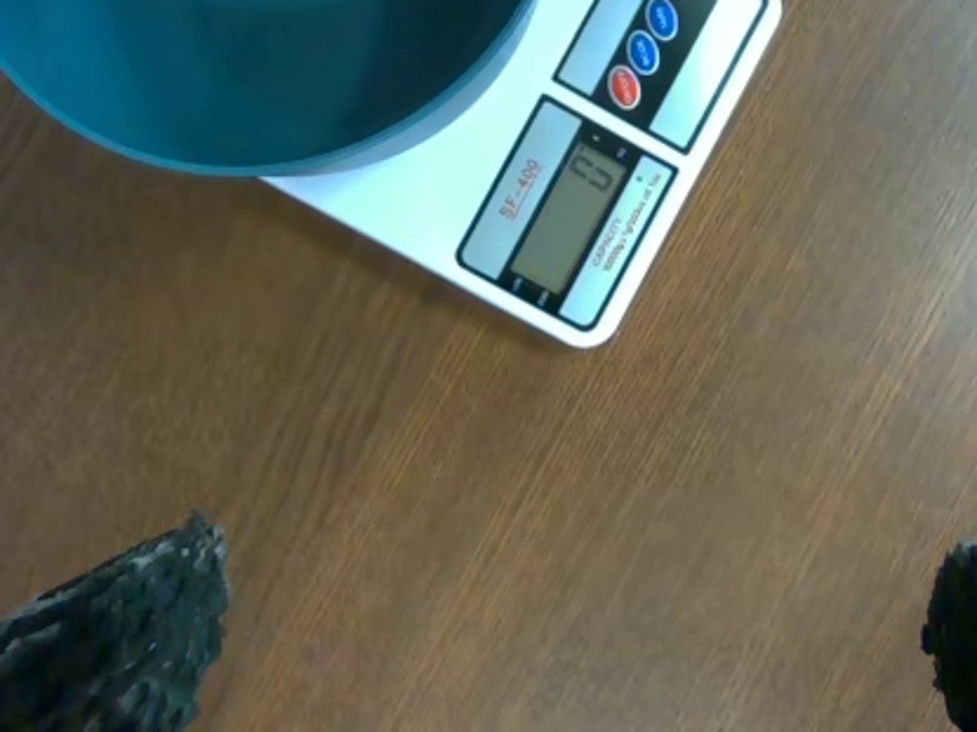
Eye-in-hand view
Query: The scale at 528,189, left of the hand or right of it?
Result: My answer: left.
Query: how should u move the fingers to reach the blue TARE button at 660,10 (side, height, depth)
Use cm.
Result: 2.5 cm to the right, 4.8 cm up and 22.6 cm forward from the fingertips.
Query: What distance along the pointing axis separates the jaws from the scale at 528,189, in cm?
Result: The scale at 528,189: 19.3 cm.
